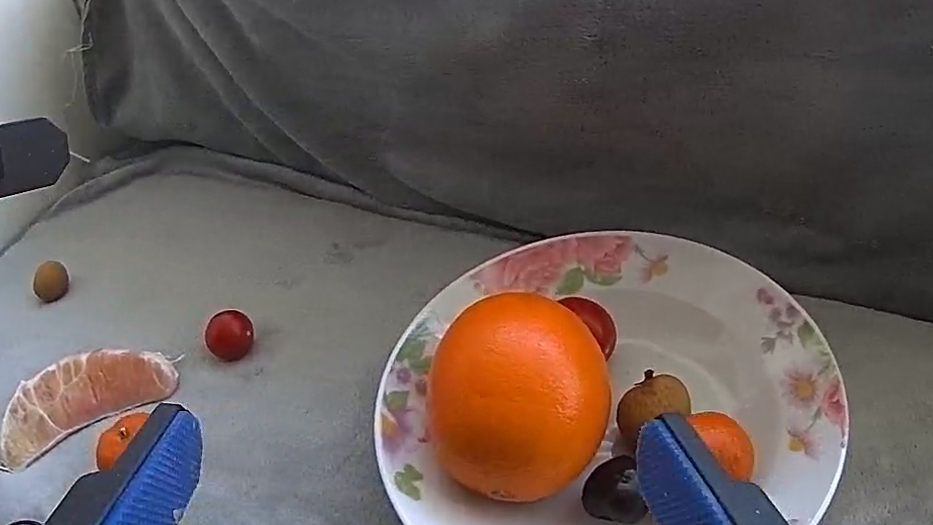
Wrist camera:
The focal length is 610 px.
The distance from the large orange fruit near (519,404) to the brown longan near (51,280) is 331 mm.
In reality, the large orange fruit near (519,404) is 61 mm wide.
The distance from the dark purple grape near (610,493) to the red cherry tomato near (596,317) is 77 mm.
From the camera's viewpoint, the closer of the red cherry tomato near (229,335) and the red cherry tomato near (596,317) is the red cherry tomato near (596,317).
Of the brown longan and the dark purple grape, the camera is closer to the dark purple grape.
